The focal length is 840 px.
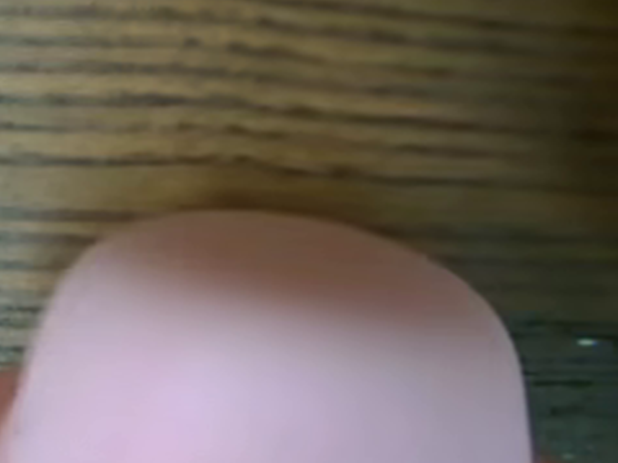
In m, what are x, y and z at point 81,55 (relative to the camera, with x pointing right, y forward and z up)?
(-0.022, 0.081, 0.017)

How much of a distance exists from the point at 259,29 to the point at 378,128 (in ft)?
0.053

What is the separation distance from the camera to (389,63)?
0.086 meters

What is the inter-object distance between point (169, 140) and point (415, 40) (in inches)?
1.06

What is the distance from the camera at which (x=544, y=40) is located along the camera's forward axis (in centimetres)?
8.7

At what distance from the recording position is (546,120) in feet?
0.297

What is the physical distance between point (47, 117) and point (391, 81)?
35 mm

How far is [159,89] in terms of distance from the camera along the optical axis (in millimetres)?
83

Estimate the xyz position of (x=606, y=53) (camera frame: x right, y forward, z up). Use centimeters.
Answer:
(3.1, 8.9, 1.8)

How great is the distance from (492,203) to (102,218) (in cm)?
4.2

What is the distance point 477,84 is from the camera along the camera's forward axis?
88mm

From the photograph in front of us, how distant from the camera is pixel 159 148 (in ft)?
0.281

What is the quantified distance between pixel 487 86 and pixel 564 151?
1.2 centimetres

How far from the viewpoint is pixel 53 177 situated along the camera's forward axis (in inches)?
3.36

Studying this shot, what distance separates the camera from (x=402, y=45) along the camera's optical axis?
0.085 meters

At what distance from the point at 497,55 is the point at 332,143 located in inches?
0.75

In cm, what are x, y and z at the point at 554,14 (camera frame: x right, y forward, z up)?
(2.5, 8.6, 2.2)

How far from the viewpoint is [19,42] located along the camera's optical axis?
80 mm
